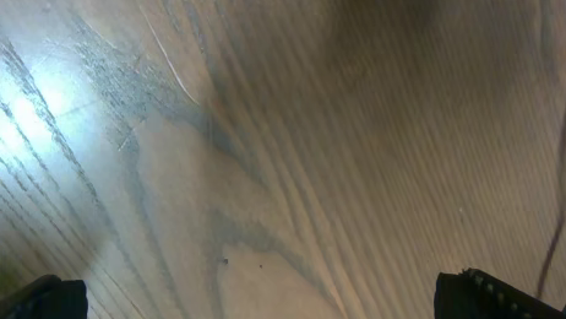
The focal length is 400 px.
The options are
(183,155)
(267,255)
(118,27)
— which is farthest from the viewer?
(267,255)

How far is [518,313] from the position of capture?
74 millimetres

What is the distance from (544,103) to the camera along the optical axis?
9.87 inches

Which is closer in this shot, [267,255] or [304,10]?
[304,10]

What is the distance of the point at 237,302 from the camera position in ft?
0.767

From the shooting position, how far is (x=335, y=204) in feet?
0.764

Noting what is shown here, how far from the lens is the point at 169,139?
7.88 inches

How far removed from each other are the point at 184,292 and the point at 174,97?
0.110 m

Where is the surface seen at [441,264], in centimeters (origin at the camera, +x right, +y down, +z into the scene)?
(10.2, 6.8, 26.4)

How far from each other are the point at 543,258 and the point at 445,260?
78 mm

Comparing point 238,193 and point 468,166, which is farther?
point 468,166

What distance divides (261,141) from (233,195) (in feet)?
0.109

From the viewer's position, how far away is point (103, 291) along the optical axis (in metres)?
0.212

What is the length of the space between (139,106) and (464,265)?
227 millimetres

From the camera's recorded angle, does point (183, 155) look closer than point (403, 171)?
Yes

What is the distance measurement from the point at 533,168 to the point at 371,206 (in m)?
0.112

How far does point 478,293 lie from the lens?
0.085m

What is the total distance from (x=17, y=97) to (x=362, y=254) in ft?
0.671

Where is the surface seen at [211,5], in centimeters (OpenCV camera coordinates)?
(-3.5, -7.4, 18.9)

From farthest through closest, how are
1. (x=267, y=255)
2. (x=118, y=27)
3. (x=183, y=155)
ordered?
(x=267, y=255), (x=183, y=155), (x=118, y=27)

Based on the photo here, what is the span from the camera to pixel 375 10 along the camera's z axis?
0.687 ft

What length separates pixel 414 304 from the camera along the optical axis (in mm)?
267

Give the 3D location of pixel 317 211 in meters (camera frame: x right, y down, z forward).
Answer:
(0.020, 0.030, 0.231)
